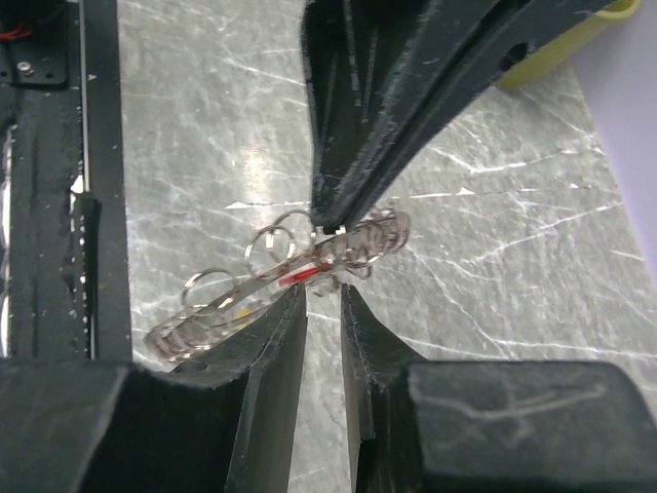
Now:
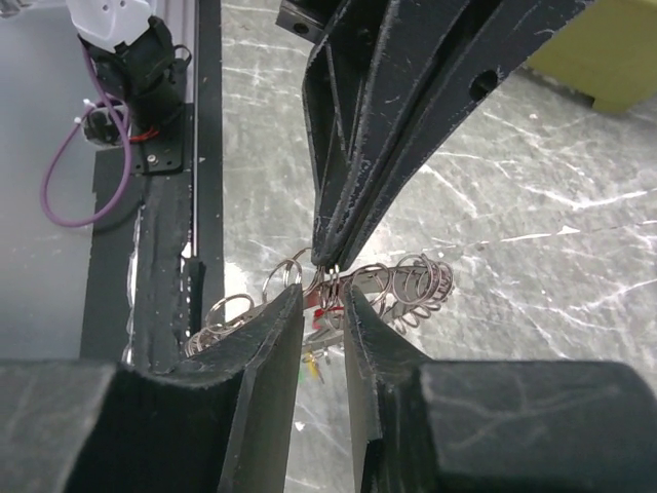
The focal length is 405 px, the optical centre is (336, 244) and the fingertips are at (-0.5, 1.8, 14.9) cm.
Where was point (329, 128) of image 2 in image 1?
[325, 78]
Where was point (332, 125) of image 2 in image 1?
[330, 75]
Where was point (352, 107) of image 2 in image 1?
[366, 59]
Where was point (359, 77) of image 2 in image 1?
[373, 26]
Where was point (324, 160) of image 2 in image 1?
[323, 113]
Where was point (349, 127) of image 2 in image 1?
[364, 82]
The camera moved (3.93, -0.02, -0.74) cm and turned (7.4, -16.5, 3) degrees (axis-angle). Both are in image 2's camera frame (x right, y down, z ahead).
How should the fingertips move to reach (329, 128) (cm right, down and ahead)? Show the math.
Same point in image 1: (325, 78)
Lens distortion: small
Corrected for the turn = (325, 78) rotated by (-7.4, 16.5, -3) degrees = (435, 130)
Disparity in x = 435 - 329 = 106 px
Pixels from centre = 435 - 336 = 99 px
Depth = (focal length * move right - pixels from centre * move ahead) / disparity = (405 * 3.93 - 99 * (-0.74)) / 106 = (1591.65 - (-73.26)) / 106 = 1664.91 / 106 = 15.7 cm
Right of the camera = (x - centre x) * depth / focal length = (329 - 336) * 15.7 / 405 = -0.3 cm
Down from the camera = (y - centre y) * depth / focal length = (128 - 244) * 15.7 / 405 = -4.5 cm
From the fingertips = (right, down, depth) - fingertips = (-0.3, -4.5, 15.7) - (-0.5, 1.8, 14.9) = (0.2, -6.3, 0.8) cm
Would the fingertips close on that exact spot? no
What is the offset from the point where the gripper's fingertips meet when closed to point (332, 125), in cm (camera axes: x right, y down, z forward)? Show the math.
Same point in image 1: (330, 75)
Lens distortion: small
Corrected for the turn = (330, 75) rotated by (-7.4, 16.5, -3) degrees = (440, 127)
Disparity in x = 440 - 332 = 108 px
Pixels from centre = 440 - 336 = 104 px
Depth = (focal length * move right - pixels from centre * move ahead) / disparity = (405 * 3.93 - 104 * (-0.74)) / 108 = (1591.65 - (-76.96)) / 108 = 1668.61 / 108 = 15.5 cm
Right of the camera = (x - centre x) * depth / focal length = (332 - 336) * 15.5 / 405 = -0.2 cm
Down from the camera = (y - centre y) * depth / focal length = (125 - 244) * 15.5 / 405 = -4.6 cm
From the fingertips = (right, down, depth) - fingertips = (-0.2, -4.6, 15.5) - (-0.5, 1.8, 14.9) = (0.3, -6.4, 0.6) cm
Would the fingertips close on that exact spot? no
